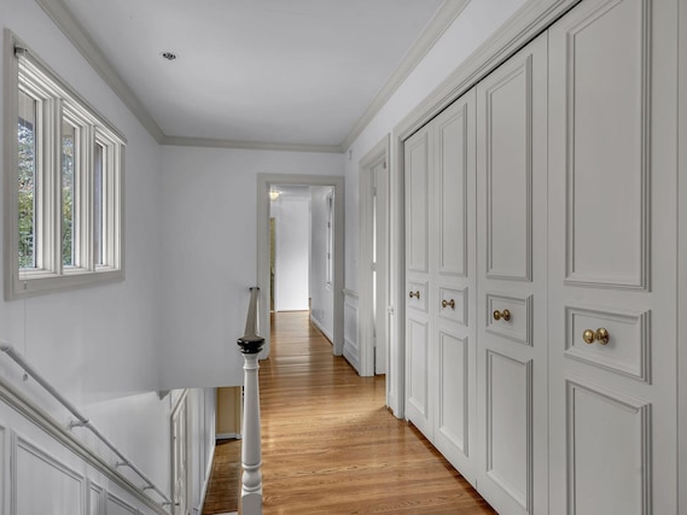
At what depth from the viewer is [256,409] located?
72.7 inches

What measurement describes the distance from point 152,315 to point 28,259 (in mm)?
2276

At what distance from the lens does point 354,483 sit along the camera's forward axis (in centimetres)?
222

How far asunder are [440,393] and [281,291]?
7163 mm

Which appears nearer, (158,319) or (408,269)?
(408,269)

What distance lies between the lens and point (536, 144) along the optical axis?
1.61 metres

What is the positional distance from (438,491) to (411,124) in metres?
2.15

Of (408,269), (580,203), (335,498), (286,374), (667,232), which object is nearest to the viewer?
(667,232)

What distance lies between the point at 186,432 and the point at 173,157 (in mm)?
3527

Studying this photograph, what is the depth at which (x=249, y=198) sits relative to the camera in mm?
5080

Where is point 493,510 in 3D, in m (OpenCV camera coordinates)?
(0.68, 1.15, 1.95)

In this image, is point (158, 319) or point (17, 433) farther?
point (158, 319)

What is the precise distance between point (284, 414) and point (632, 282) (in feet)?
8.47

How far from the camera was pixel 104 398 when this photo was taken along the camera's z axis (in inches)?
117

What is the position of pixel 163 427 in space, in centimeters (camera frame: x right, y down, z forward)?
(-195, 184, 471)

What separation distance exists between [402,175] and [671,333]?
2168 millimetres

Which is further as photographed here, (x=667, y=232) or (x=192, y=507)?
(x=192, y=507)

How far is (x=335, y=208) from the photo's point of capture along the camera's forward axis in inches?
202

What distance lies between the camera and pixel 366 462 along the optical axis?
7.95 ft

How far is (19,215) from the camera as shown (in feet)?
7.40

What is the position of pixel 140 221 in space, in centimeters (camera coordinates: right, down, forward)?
(-193, -34, 414)

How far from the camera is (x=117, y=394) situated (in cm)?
328

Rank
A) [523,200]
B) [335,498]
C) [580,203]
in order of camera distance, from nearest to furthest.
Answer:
[580,203], [523,200], [335,498]
